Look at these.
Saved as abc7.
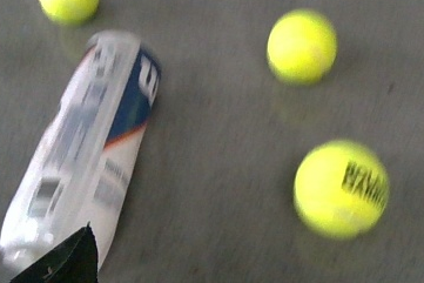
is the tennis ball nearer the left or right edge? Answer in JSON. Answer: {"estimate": "right"}
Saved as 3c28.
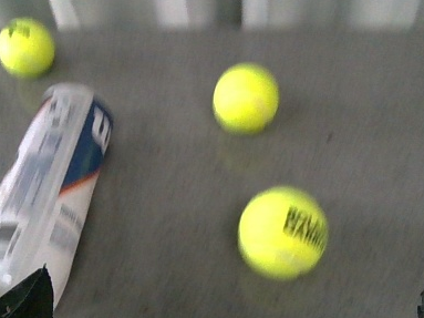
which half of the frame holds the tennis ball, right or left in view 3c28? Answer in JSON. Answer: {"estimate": "right"}
